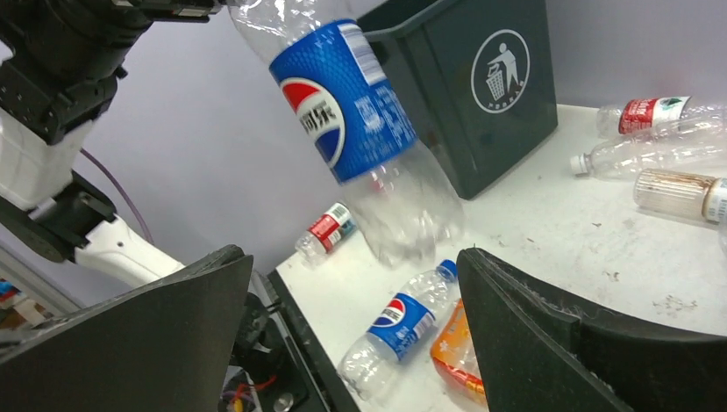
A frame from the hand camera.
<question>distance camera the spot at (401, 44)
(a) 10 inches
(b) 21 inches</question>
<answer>(b)</answer>
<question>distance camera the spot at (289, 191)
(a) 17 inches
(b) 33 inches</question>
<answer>(b)</answer>
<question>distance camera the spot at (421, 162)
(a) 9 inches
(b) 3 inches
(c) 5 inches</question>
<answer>(a)</answer>
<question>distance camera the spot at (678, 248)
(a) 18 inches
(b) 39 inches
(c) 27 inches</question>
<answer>(a)</answer>
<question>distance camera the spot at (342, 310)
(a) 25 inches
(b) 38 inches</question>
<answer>(a)</answer>
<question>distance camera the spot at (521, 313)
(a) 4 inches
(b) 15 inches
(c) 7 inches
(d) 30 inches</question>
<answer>(a)</answer>
